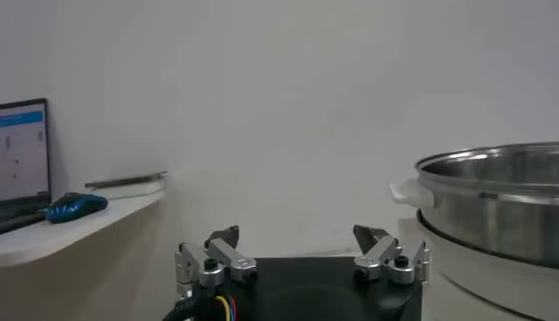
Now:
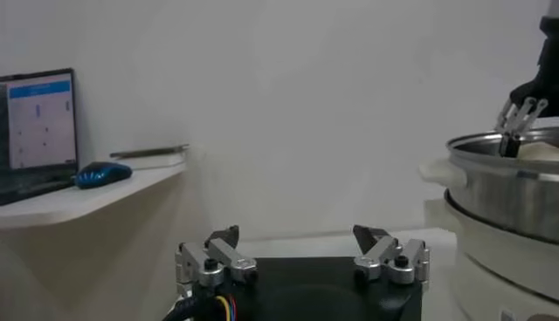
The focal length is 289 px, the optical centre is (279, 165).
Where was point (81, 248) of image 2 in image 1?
[54, 284]
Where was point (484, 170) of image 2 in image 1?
[449, 191]
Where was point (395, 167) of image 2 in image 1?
[372, 186]
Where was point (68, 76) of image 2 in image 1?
[41, 106]
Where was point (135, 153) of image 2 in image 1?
[112, 183]
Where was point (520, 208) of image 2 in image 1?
[483, 226]
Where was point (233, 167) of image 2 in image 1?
[213, 193]
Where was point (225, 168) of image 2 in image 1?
[205, 194]
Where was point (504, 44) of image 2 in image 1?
[464, 68]
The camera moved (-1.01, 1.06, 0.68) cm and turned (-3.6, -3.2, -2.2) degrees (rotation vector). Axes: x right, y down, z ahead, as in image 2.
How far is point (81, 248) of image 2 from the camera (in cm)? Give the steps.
Same point in image 1: (54, 284)
Lens distortion: small
Corrected for the turn = (54, 284) rotated by (3.6, 3.2, 2.2) degrees = (80, 251)
Shift in y = 251 − 248 = 3 px, too small to triangulate
Depth by eye ≈ 77.6 cm
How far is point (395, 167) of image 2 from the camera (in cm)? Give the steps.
Same point in image 1: (372, 186)
Lens distortion: small
Corrected for the turn = (372, 186) rotated by (3.6, 3.2, 2.2) degrees = (389, 172)
Shift in x = 389 − 395 = -6 px, too small to triangulate
Depth by eye ≈ 64.6 cm
